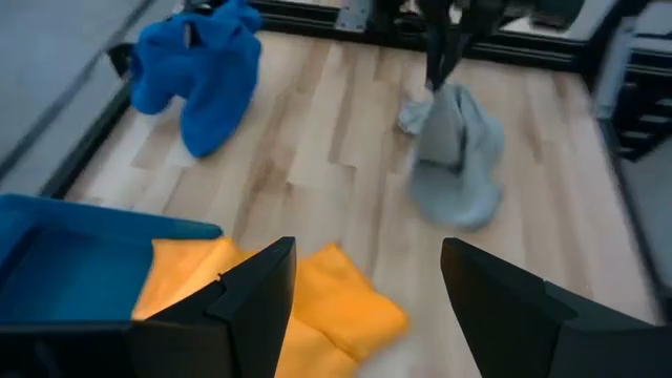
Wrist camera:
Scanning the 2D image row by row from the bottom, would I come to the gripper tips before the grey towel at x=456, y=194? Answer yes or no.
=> Yes.
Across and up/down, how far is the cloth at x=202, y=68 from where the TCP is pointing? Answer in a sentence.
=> I'd say 18.9 centimetres to the left and 5.7 centimetres up.
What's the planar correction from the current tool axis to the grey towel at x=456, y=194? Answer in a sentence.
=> To center the grey towel at x=456, y=194 on the tool axis, the gripper moves 14.5 centimetres to the right and 10.2 centimetres down.
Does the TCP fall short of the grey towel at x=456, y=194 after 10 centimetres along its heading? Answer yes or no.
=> yes
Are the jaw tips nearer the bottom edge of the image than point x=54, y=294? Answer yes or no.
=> No.
